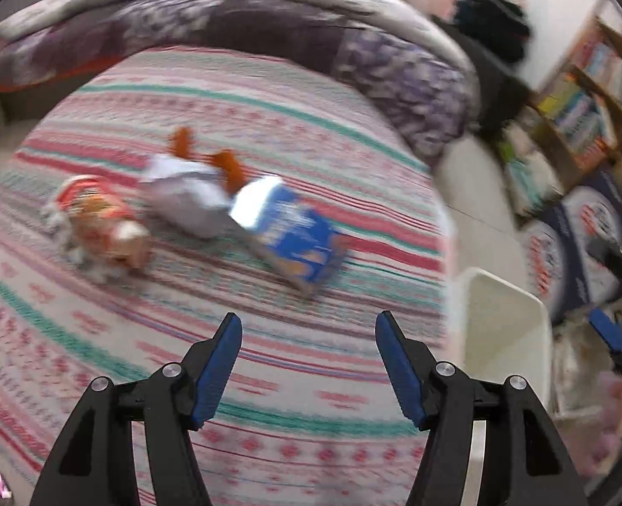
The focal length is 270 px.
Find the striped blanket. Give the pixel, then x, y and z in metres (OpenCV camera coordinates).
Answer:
[99,333], at (-0.167, 0.064, 0.153)

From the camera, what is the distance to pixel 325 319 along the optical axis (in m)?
0.207

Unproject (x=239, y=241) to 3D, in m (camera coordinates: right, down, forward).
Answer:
(-0.060, -0.010, 0.218)

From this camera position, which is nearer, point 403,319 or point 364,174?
point 403,319

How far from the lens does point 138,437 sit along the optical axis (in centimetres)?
12.8

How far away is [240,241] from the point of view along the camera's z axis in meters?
0.218

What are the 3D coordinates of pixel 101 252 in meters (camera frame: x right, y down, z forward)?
(-0.148, 0.000, 0.144)

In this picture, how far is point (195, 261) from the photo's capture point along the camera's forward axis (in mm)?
200

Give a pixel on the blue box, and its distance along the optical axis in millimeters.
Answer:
(297, 236), 212 millimeters

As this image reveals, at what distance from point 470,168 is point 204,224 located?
1035 mm

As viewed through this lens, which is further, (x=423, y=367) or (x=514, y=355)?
(x=514, y=355)

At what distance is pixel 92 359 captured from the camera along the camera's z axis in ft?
0.465

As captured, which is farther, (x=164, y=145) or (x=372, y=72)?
(x=372, y=72)

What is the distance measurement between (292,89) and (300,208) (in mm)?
221

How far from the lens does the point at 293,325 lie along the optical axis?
0.199 metres

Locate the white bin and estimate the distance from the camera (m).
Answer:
(504, 337), 0.351 m

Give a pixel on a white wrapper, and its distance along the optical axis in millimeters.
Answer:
(190, 191), 171 millimeters

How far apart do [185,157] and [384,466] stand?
1.092ft

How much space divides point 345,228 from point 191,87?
0.278m

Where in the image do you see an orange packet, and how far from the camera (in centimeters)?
(99, 221), 13.7 centimeters

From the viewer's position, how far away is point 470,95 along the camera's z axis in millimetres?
462

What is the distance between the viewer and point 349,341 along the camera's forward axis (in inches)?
8.02
